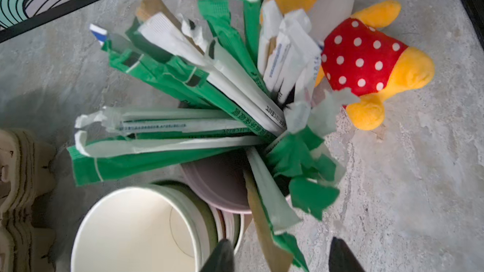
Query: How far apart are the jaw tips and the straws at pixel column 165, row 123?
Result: 10.2 centimetres.
